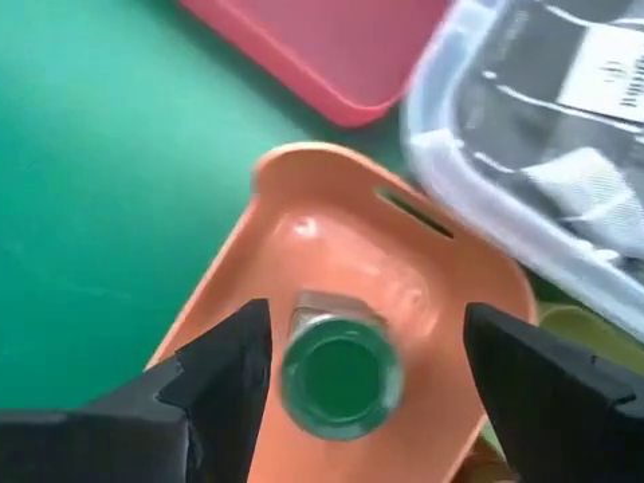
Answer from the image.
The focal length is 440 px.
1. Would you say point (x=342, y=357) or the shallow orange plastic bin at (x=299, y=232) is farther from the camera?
shallow orange plastic bin at (x=299, y=232)
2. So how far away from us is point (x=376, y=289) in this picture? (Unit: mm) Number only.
262
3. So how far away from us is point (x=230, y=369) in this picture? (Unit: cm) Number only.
7.1
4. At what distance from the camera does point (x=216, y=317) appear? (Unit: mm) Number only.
256
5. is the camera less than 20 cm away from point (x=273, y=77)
no
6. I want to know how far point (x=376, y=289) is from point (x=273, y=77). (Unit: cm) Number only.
14.4
